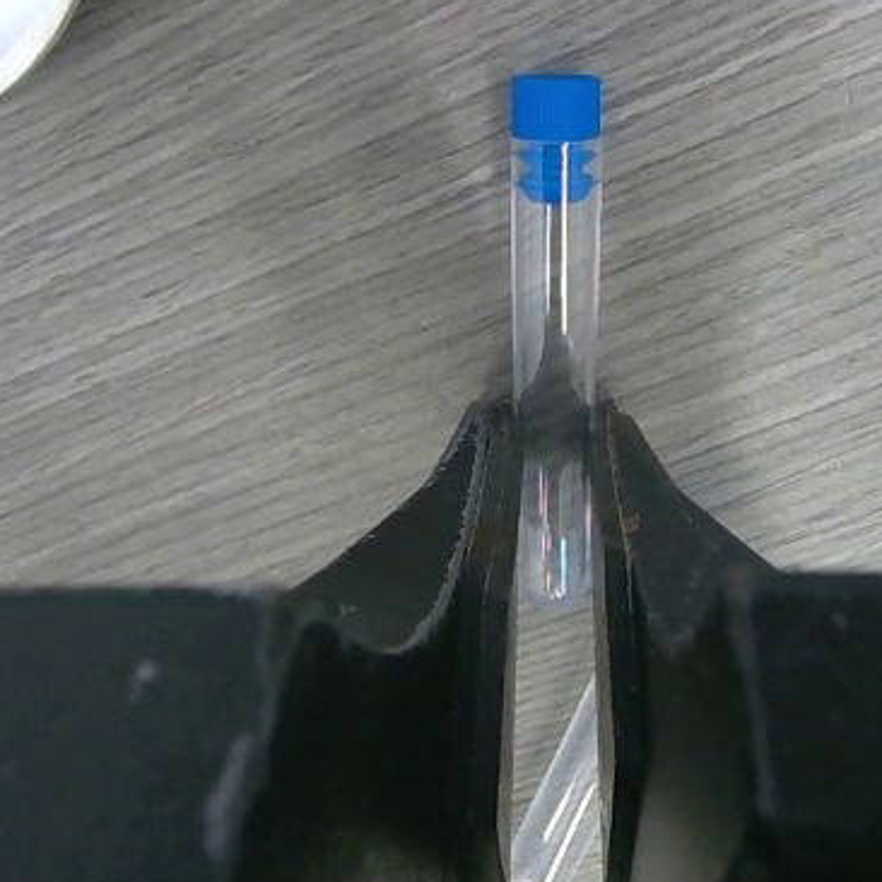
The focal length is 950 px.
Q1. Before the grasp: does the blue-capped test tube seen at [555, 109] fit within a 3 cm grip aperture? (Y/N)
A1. Y.

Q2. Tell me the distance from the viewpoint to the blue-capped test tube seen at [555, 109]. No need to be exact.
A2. 13 cm.

